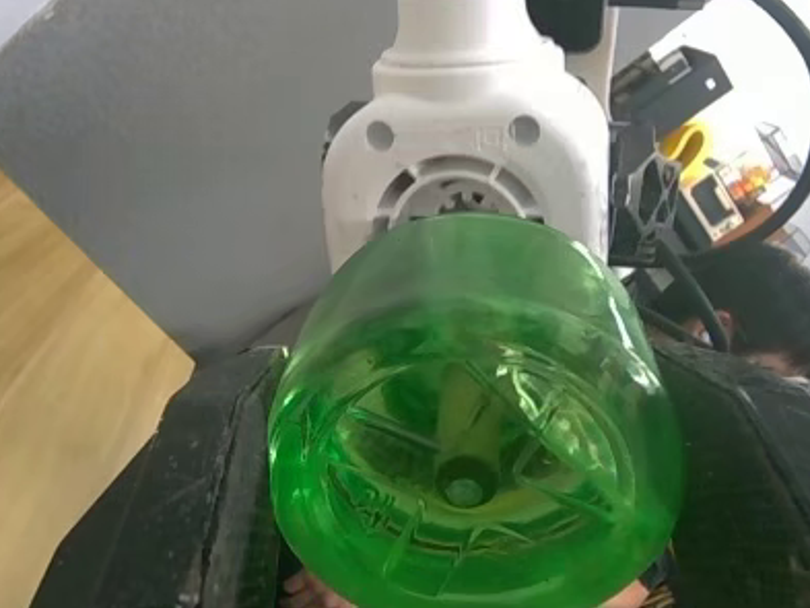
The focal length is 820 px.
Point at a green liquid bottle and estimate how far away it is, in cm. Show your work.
Location: (479, 470)
Opposite edges: (271, 425), (675, 425)
Span in the image = 675 - 271 = 404 px
Actual span ≈ 4.1 cm
Depth = focal length × actual span / span in the image = 820 × 4.1 / 404 = 8.3 cm
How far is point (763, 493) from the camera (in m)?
0.067
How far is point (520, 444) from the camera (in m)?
0.083
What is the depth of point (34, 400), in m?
0.449
